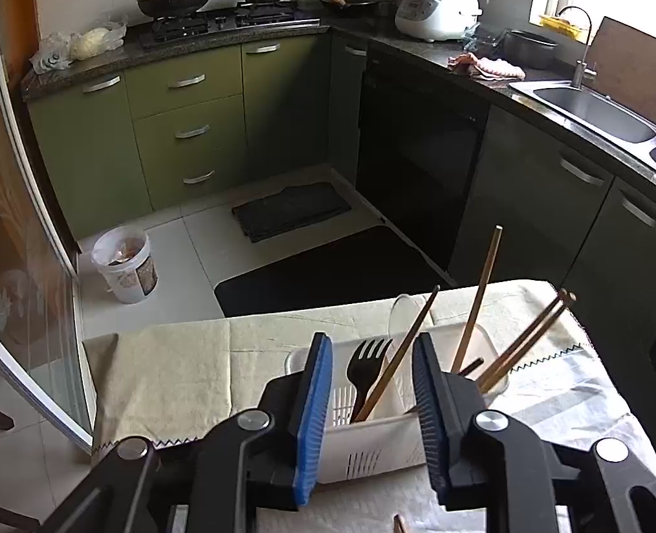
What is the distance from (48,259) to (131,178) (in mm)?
511

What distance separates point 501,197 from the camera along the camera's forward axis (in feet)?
3.422

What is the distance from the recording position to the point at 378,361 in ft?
0.933

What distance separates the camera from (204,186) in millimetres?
1717

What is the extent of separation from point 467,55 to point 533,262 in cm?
61.6

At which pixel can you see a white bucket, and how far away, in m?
[125, 262], 1.275 m

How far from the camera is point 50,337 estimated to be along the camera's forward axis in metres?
0.950

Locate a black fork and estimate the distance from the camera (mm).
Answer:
(365, 372), 286 mm

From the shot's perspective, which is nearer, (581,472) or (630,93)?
(581,472)

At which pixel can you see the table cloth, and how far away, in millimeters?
[167,375], 416 millimeters

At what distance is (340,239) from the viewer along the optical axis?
1.660 metres

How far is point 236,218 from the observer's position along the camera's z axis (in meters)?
1.765

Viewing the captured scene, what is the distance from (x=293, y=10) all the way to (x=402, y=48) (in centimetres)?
73.4

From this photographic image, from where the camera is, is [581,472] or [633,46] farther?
[633,46]

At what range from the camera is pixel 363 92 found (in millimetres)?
1437

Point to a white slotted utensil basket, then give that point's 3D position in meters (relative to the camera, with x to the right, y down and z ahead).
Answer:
(368,443), at (0.025, 0.121, 0.253)

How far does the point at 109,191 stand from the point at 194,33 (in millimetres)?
733

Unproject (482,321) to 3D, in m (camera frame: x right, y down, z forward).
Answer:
(0.193, 0.070, 0.473)

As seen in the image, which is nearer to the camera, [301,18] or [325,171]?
[301,18]

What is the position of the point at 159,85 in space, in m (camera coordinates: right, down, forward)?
(-0.654, -0.667, 1.301)

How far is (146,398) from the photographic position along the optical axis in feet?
1.289

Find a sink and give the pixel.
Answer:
[594, 113]
